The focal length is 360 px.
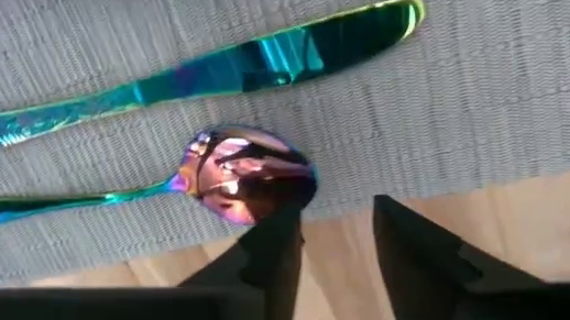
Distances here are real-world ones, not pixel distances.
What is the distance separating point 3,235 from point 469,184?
229mm

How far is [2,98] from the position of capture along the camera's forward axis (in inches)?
6.61

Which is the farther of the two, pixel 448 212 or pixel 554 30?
pixel 448 212

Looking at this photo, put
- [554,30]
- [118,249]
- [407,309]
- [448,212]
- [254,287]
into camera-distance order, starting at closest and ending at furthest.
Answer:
1. [254,287]
2. [407,309]
3. [554,30]
4. [448,212]
5. [118,249]

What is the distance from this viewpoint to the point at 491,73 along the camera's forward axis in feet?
0.396

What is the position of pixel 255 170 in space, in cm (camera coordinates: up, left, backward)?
(-0.4, 1.1, -14.5)

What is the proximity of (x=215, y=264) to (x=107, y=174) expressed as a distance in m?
0.125

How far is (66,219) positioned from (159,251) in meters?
0.049

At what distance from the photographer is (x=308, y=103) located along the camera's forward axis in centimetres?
13.9

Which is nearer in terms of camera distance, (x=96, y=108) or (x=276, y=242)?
(x=276, y=242)

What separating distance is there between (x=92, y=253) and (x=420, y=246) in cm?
17.3

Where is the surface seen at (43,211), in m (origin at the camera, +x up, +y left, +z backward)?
(-0.025, 0.119, -0.184)

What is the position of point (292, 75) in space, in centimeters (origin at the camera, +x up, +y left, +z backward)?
(3.2, -0.3, -13.5)

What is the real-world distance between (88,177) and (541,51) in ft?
0.636

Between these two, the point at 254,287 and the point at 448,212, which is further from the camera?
the point at 448,212

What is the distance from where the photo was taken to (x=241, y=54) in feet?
0.451

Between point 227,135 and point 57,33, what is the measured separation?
0.082 m

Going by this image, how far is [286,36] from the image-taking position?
13.1cm

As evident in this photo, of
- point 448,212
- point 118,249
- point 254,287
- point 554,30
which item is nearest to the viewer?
point 254,287

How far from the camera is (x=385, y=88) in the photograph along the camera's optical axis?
131 mm

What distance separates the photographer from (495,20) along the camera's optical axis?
11.5cm

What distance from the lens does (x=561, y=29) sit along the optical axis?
112 mm

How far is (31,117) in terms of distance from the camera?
0.546ft
